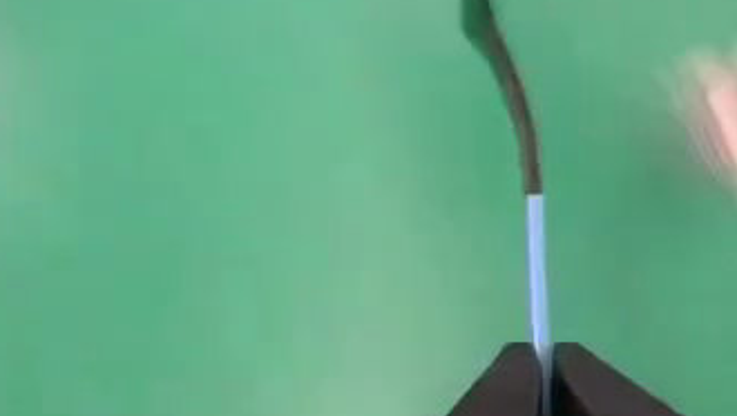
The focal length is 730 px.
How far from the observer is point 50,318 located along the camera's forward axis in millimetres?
232

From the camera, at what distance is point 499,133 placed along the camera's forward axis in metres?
0.239

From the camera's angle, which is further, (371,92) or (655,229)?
(371,92)

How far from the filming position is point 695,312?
0.192m

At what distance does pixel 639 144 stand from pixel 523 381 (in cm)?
16.1

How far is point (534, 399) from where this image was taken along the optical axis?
82mm

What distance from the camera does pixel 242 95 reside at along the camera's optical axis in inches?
10.61

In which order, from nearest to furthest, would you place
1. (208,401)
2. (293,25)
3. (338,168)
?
(208,401) < (338,168) < (293,25)

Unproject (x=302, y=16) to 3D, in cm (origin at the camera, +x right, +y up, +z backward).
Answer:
(-2.4, 7.2, -28.7)

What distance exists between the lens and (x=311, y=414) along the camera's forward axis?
19.9 centimetres

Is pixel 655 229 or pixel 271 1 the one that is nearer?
pixel 655 229

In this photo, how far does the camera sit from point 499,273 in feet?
0.691

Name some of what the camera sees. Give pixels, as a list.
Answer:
- blue-handled fork [534, 256]

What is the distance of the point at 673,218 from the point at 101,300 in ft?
0.576

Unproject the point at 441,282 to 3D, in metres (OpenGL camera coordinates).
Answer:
(0.022, -0.022, -0.213)

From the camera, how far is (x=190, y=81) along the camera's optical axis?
0.911ft

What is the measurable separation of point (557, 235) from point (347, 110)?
87 mm

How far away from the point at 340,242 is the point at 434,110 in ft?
0.190
